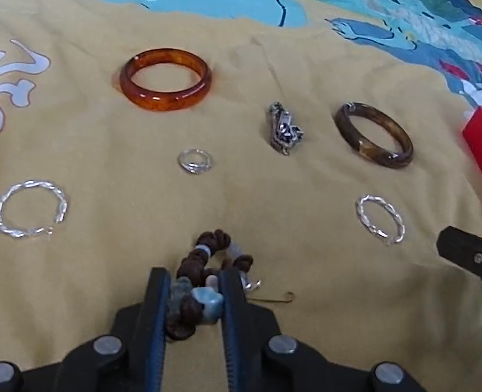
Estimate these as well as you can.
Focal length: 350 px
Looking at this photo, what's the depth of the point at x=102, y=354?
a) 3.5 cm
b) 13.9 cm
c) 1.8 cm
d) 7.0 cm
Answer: d)
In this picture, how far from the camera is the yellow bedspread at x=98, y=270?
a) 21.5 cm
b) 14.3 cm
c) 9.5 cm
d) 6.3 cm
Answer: b)
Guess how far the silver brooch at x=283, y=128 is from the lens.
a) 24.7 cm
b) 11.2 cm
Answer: a)
